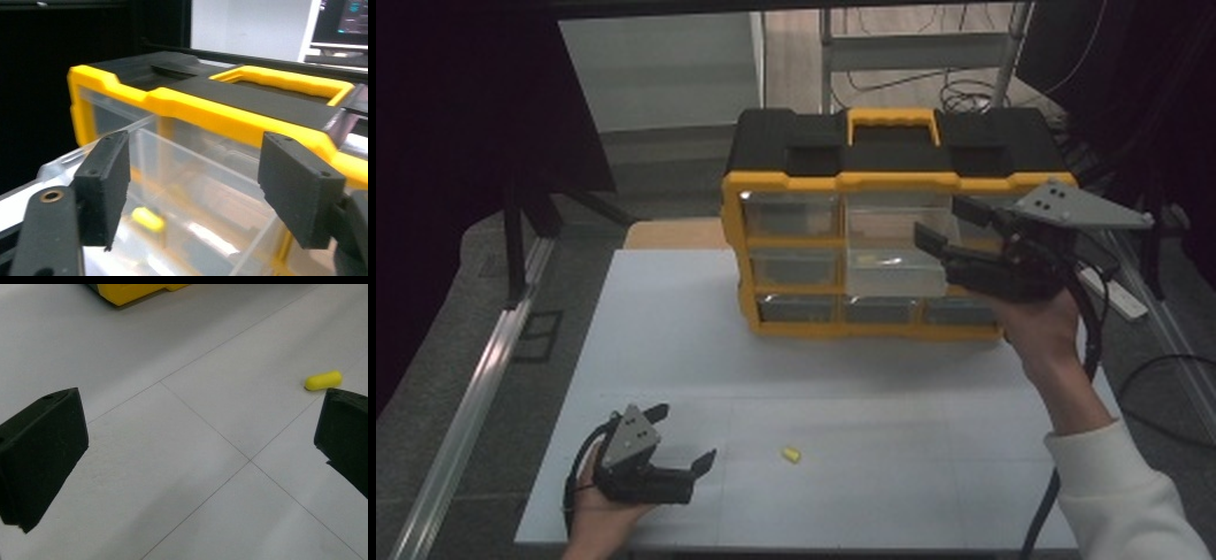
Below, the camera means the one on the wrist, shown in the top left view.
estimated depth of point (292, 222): 8.3 cm.
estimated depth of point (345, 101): 19.5 cm.
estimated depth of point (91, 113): 29.0 cm.
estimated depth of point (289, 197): 8.5 cm.
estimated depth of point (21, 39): 103.8 cm.
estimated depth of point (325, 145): 13.5 cm.
